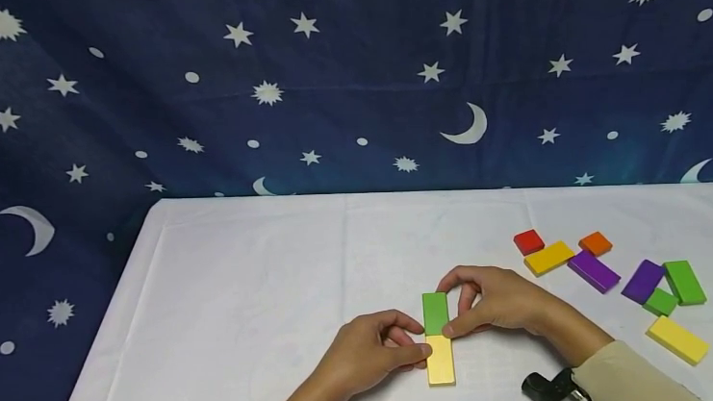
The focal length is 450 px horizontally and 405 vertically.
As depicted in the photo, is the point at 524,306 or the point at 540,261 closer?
the point at 524,306

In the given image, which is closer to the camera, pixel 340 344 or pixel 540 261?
pixel 340 344

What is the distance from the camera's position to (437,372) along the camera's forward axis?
47.6 cm

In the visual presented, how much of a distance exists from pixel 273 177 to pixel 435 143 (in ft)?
0.80

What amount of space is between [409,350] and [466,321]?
0.245 ft

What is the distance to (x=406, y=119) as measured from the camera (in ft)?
1.86

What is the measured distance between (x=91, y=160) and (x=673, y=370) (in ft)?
2.53

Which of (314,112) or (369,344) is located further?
(314,112)

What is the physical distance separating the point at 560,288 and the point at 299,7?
0.46m

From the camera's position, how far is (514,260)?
1.827 ft

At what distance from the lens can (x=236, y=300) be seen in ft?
1.96

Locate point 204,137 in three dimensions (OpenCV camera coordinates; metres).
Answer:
(-0.190, -0.088, 0.617)

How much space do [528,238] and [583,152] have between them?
0.15 meters

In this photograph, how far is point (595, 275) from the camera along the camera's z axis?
20.75 inches

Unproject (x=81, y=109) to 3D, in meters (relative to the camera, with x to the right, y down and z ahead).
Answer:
(-0.320, -0.117, 0.594)

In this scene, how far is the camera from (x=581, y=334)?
40.4cm

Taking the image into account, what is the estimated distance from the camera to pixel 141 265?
66.4 cm

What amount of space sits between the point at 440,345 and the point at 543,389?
12.2 centimetres

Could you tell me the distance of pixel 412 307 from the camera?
0.54 m

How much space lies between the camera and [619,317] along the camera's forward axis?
49.5 cm

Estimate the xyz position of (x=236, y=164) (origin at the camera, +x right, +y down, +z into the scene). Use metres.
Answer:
(-0.163, -0.053, 0.659)
